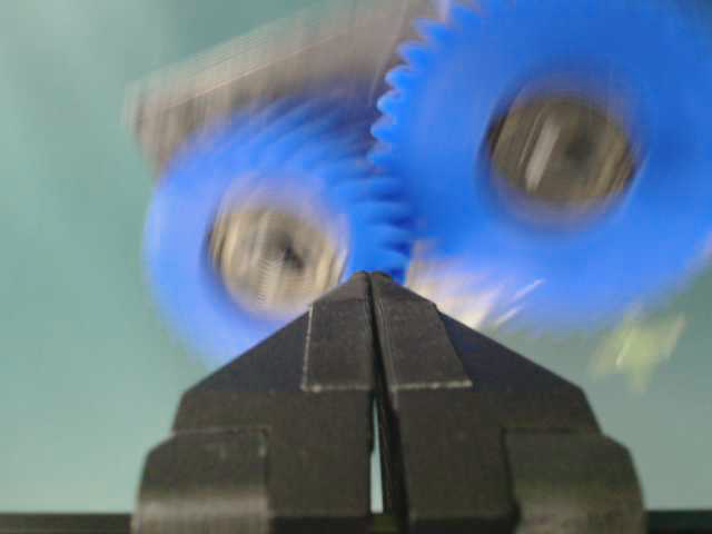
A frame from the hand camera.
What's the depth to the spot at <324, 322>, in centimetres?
Close to 11.7 centimetres.
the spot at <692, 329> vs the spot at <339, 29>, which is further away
The spot at <692, 329>, by depth.
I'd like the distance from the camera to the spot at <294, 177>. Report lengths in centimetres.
About 14.4 centimetres.
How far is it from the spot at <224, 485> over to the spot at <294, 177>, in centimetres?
7.9 centimetres or so.
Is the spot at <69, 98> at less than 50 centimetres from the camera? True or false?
true
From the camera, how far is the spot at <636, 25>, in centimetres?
Roughly 14.1 centimetres.
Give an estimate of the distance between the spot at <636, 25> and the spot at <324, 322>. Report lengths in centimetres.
Close to 8.6 centimetres.
